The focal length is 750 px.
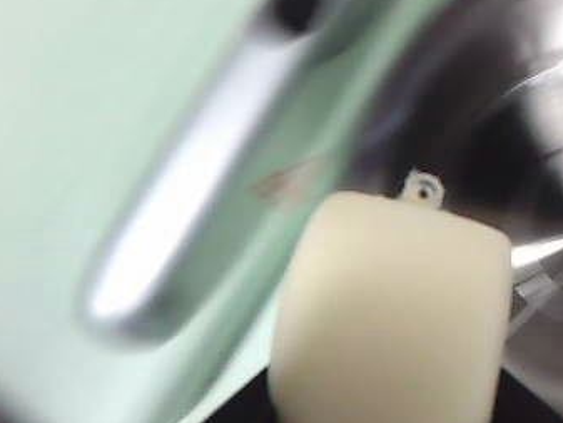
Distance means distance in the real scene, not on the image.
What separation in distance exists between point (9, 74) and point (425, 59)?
0.526ft

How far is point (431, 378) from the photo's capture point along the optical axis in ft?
0.331

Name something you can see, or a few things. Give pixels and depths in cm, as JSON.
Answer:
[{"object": "smooth block bun", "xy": [388, 385], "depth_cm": 10.1}]

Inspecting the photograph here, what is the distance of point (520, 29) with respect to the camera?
191mm

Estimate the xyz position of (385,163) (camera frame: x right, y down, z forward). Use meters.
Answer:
(0.027, -0.013, 0.194)

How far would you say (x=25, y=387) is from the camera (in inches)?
11.10

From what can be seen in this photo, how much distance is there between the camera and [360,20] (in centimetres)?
21.8

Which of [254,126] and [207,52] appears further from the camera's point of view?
[207,52]

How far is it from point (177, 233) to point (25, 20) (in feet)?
0.350

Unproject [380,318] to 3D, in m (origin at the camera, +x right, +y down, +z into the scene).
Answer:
(0.014, 0.015, 0.103)

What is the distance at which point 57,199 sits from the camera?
0.896 ft

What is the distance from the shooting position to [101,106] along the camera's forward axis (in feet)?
0.876

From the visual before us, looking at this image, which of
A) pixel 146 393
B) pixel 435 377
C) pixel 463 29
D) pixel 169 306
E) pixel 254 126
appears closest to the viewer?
pixel 435 377

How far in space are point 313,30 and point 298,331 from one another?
0.124 m

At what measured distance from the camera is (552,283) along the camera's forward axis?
0.240 m

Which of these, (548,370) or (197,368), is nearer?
(548,370)

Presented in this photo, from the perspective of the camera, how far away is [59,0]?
0.272m

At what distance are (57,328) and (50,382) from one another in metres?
0.019
